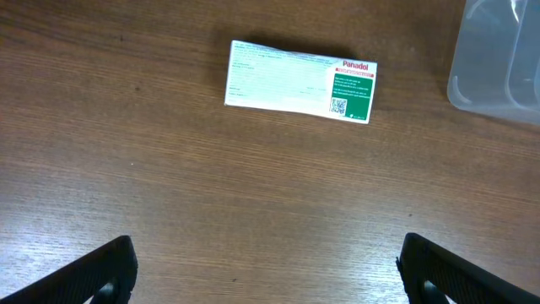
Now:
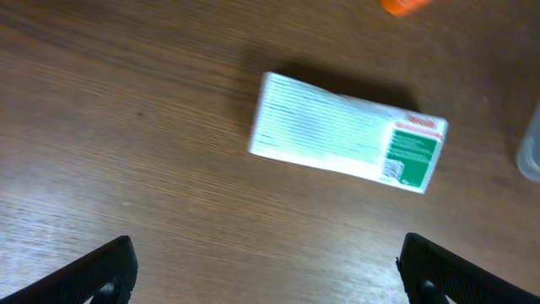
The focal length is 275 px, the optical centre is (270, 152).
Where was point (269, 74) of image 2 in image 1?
[233, 42]
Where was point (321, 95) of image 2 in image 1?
[273, 52]
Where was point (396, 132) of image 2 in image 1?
[337, 75]
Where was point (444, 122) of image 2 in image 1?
[375, 64]
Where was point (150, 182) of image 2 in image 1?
[150, 144]
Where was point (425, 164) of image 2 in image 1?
[366, 99]
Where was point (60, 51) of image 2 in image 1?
[72, 47]
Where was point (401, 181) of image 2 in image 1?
[347, 114]
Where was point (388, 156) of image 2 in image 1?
[333, 95]
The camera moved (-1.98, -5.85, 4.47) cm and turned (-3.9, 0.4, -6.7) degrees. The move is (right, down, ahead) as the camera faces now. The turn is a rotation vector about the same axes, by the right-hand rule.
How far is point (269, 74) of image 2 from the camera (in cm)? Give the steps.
Match in image 1: (233, 42)
Lens distortion: small
Without the rotation = (233, 42) rotated by (3.9, -0.4, 6.7) degrees = (244, 16)
Shift in y = 16 - 74 = -58 px
Pixels from centre = 16 - 152 = -136 px
Depth = (focal length × move down - pixels from centre × move ahead) / shift = (275 × (-5.85) - (-136) × 4.47) / (-58) = (-1608.75 - (-607.92)) / (-58) = -1000.83 / (-58) = 17.3 cm
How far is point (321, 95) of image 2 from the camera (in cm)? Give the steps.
Match in image 1: (273, 52)
Lens distortion: small
Without the rotation = (273, 52) rotated by (3.9, -0.4, 6.7) degrees = (284, 31)
Shift in y = 31 - 95 = -64 px
Pixels from centre = 31 - 152 = -121 px
Depth = (focal length × move down - pixels from centre × move ahead) / shift = (275 × (-5.85) - (-121) × 4.47) / (-64) = (-1608.75 - (-540.87)) / (-64) = -1067.88 / (-64) = 16.7 cm
